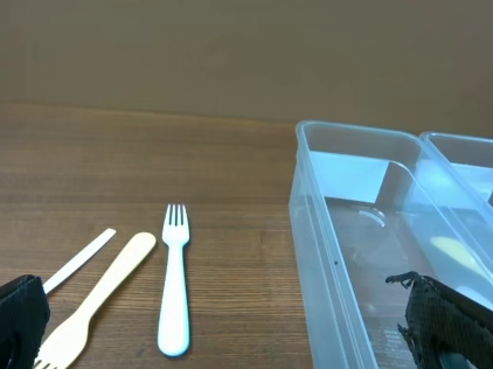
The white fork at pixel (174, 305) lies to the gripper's left.
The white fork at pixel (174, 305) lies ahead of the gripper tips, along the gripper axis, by 14.2 centimetres.
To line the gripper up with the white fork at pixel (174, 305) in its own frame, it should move 4.2 centimetres to the left and 15.7 centimetres down.
